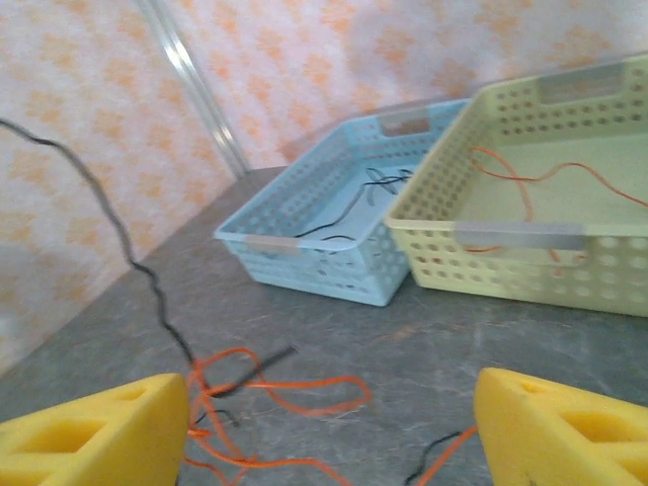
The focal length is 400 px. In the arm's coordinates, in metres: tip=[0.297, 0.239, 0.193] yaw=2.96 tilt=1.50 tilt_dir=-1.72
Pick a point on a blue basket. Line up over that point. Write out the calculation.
Blue basket: pixel (349, 260)
Going straight down, the gripper lands: below the image
Gap right in the image: about -0.024 m
Gap up in the image: about 0.220 m
Image right, in the arm's axes = (cos(yaw), sin(yaw)) = (cos(2.96), sin(2.96)) = (-0.984, 0.181)
Image up, in the arm's axes = (-sin(yaw), cos(yaw)) = (-0.181, -0.984)
Move = gap right * image right + gap up * image up = -0.024 * (-0.984, 0.181) + 0.220 * (-0.181, -0.984) = (-0.016, -0.221) m
Target = tip + move = (0.297, 0.239) + (-0.016, -0.221) = (0.281, 0.018) m
Distance to move = sqrt((-0.016)^2 + (-0.221)^2) = 0.222 m
Lined up already (within 0.02 m)? 0.222 >= 0.02, so no
